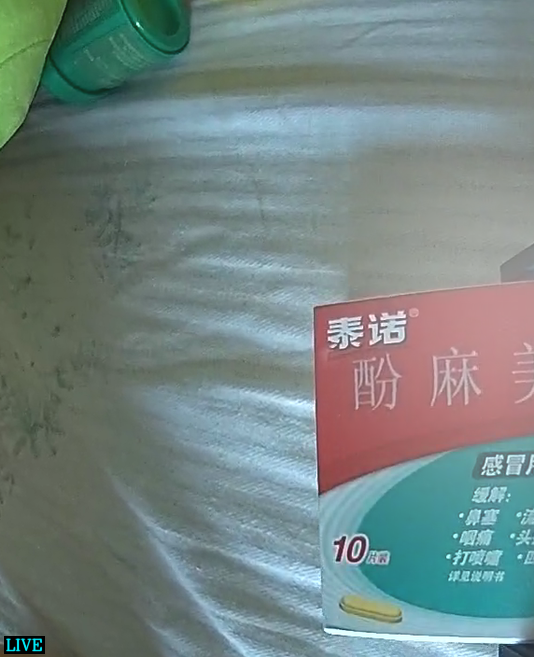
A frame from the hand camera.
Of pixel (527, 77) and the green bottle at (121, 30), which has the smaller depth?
Should be pixel (527, 77).
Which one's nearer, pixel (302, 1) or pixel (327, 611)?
It's pixel (327, 611).
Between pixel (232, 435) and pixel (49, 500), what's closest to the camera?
I'd say pixel (232, 435).
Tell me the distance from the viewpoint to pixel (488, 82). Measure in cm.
It's 13.3 cm away.
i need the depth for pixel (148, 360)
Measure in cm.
16.8 cm.
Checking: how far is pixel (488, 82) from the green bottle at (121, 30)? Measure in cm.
It's about 11.1 cm.
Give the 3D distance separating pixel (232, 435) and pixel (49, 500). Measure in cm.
8.0 cm
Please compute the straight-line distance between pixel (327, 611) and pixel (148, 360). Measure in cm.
It's about 9.2 cm.
